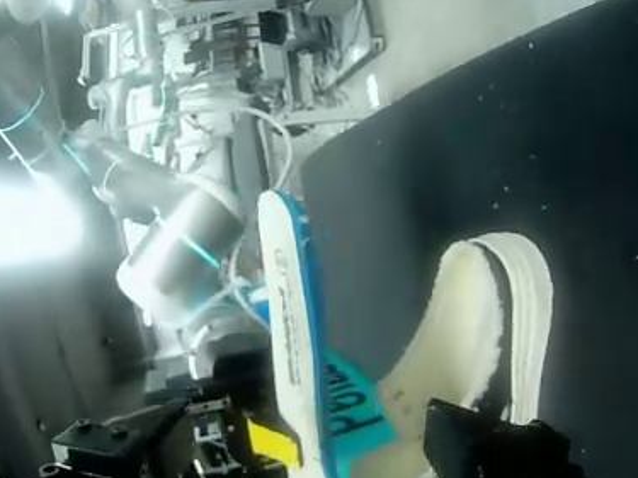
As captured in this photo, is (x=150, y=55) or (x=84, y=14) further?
(x=84, y=14)

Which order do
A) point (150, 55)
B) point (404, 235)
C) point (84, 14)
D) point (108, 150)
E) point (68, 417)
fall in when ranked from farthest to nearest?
point (84, 14), point (68, 417), point (150, 55), point (108, 150), point (404, 235)

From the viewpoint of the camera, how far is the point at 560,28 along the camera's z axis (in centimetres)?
14.8

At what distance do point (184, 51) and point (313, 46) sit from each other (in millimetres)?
1999

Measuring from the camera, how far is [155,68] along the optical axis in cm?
152.5

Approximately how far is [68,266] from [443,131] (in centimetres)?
522.1

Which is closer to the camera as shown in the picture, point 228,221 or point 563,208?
point 563,208

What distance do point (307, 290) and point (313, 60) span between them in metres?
2.468

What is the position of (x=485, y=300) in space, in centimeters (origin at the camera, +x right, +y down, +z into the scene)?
(10.3, 3.5, 20.2)

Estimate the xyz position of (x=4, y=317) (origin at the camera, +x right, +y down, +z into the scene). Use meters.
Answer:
(-2.904, 0.619, 2.313)

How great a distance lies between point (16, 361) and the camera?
2.333m

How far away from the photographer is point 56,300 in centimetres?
354.6

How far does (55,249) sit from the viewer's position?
3.769 m

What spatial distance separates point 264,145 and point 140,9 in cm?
111.3

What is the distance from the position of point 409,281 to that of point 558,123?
252 millimetres

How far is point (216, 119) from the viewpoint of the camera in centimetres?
411.0

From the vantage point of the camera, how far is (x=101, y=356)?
14.886ft

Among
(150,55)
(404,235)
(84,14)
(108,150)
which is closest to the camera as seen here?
(404,235)

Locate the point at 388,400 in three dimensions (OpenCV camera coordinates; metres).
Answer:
(0.054, 0.121, 0.249)

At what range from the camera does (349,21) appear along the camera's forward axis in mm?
1676

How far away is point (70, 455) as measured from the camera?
0.198ft

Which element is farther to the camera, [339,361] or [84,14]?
[84,14]

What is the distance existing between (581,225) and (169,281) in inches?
14.85
